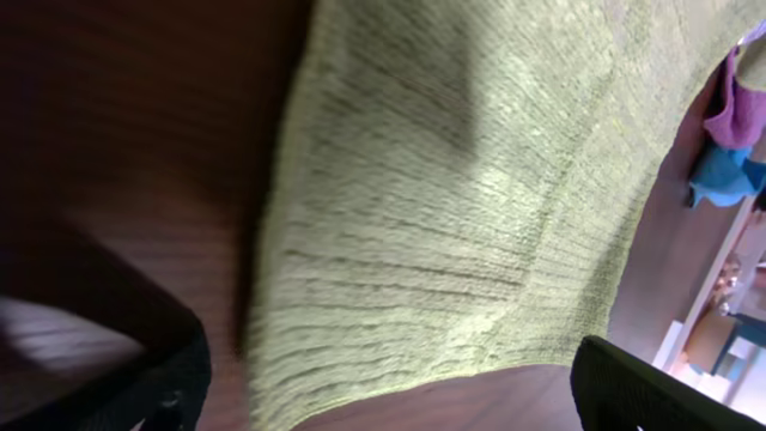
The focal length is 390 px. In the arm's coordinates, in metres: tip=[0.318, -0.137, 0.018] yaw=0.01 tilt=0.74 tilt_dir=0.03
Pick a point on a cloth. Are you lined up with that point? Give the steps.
Cloth: pixel (485, 113)
Going straight down, the gripper lands at: (312, 293)
Gap right in the picture ≈ 0.074 m
Gap up in the picture ≈ 0.045 m
Picture right, in the arm's axes = (cos(yaw), sin(yaw)) = (cos(0.01), sin(0.01)) = (1.000, 0.010)
Picture up, in the arm's axes = (-sin(yaw), cos(yaw)) = (-0.010, 1.000)
Move = gap right · picture right + gap up · picture up = 0.074 · (1.000, 0.010) + 0.045 · (-0.010, 1.000) = (0.074, 0.046) m
Goal = tip + move = (0.318, -0.137) + (0.074, 0.046) = (0.392, -0.091) m
Length of the move = √(0.074² + 0.046²) = 0.087 m
Lined up (within 0.02 m)? 0.087 ≥ 0.02, so no
